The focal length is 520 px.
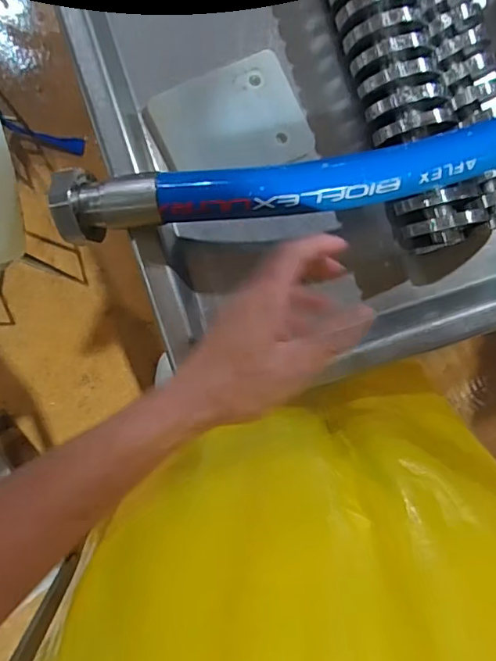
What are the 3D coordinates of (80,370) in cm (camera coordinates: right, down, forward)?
(-42.2, 10.2, 131.4)

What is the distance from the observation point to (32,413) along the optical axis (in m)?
1.296

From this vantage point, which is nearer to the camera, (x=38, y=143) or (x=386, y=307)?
(x=386, y=307)

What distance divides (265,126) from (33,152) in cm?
99.4

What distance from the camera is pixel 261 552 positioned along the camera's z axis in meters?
0.282

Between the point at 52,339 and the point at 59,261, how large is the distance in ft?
0.641

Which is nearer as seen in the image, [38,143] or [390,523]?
[390,523]

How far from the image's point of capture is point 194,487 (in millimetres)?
379

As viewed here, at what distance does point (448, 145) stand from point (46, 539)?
1.394 ft

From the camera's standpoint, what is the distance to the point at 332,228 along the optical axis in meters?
0.538

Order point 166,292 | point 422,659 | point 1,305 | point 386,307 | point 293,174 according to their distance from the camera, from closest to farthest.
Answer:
point 422,659, point 293,174, point 166,292, point 386,307, point 1,305

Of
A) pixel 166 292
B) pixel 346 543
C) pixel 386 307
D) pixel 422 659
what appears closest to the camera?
pixel 422 659

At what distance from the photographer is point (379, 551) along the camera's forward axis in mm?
268

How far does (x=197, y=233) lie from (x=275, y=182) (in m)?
0.122

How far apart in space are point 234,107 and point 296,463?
35.8cm

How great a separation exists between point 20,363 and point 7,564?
1.055 m

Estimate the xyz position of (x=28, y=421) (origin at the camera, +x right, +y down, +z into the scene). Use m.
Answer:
(-0.550, 0.228, 1.303)

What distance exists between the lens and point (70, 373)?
1.306 m

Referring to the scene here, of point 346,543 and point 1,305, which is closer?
point 346,543

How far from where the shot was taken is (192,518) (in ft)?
1.099

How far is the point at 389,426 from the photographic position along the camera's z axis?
517mm

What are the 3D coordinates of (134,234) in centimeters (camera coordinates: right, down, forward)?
(-10.8, -9.2, 49.6)

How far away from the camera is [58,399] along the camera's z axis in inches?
51.13
